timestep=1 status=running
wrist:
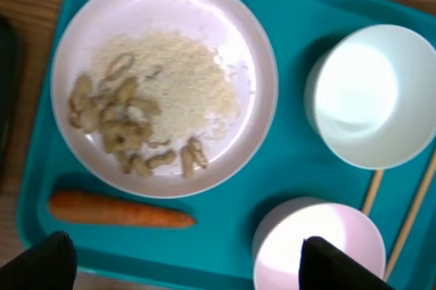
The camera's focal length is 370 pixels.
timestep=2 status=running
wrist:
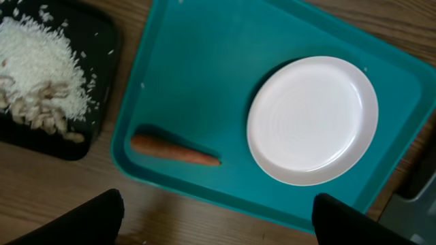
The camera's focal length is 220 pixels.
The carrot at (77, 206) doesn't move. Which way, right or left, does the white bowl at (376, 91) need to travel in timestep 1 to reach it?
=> left
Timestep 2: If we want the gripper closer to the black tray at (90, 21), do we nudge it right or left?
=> left
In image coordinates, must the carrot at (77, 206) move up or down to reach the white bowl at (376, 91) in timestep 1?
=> up
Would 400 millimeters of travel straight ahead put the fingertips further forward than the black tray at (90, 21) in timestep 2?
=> Yes
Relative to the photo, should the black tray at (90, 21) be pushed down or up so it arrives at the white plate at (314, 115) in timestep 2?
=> down
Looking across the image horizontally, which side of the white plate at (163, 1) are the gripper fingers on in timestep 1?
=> right
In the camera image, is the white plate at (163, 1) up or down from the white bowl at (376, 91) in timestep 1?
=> up
